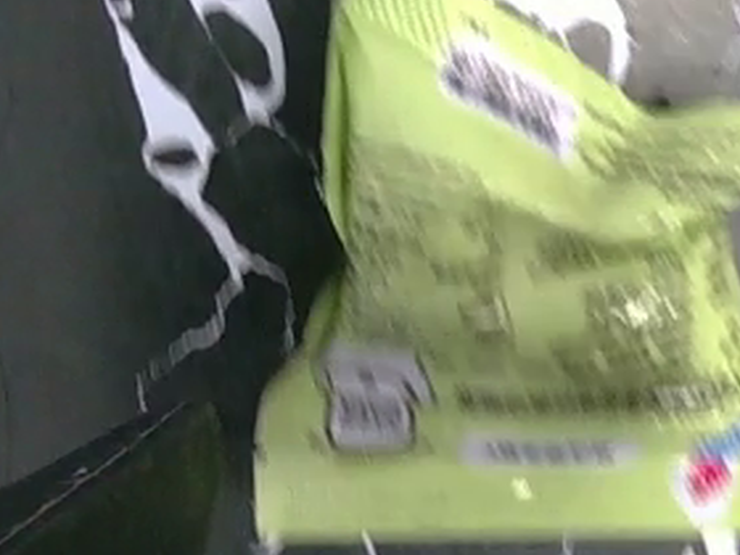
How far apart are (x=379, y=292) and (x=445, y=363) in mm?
18

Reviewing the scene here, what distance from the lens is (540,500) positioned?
0.181m

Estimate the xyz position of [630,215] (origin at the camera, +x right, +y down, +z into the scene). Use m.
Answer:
(0.038, -0.009, 0.148)

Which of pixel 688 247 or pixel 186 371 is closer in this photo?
pixel 688 247

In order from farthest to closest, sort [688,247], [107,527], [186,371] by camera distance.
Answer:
[186,371], [688,247], [107,527]

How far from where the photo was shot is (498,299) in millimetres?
149

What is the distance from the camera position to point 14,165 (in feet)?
0.551

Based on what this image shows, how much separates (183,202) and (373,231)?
0.040 metres

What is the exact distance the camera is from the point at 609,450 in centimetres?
17.4

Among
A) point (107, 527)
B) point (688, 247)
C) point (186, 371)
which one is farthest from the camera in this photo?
point (186, 371)

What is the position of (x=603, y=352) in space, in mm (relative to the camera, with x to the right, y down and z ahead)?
(36, 12, 158)

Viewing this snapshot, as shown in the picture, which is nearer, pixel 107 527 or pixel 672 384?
pixel 107 527

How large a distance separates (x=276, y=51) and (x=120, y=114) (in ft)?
0.085

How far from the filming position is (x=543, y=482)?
0.587 ft

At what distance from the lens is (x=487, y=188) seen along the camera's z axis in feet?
0.463

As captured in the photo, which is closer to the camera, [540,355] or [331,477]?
[540,355]

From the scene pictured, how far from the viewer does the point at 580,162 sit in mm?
147

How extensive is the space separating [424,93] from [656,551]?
0.102 meters

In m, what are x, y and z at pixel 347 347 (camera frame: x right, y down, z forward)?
(-0.003, 0.011, 0.161)

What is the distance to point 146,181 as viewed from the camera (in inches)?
6.65

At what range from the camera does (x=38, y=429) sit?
0.178m

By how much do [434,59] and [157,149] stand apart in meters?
0.052
